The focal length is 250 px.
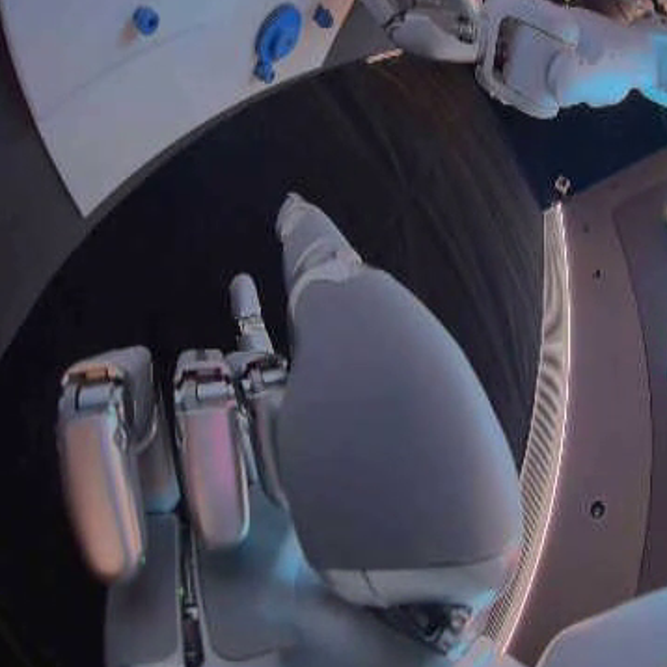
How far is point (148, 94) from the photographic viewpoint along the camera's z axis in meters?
0.129

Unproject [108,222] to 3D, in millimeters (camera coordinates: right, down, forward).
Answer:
(-239, -95, 191)

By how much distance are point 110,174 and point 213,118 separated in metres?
0.133

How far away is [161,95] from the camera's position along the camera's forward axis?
5.63 inches

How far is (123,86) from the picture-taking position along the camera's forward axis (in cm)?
10.3

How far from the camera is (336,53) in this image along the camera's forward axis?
0.325 meters

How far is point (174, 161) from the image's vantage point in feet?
0.749

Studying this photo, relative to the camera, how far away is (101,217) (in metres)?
0.179

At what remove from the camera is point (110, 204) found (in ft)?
0.593

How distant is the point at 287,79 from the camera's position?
0.290 m

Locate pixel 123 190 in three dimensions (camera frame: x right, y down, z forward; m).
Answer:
(-0.215, -0.118, 0.187)

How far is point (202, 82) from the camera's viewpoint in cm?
17.3

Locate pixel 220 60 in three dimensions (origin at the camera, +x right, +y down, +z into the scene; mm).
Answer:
(-104, -209, 169)
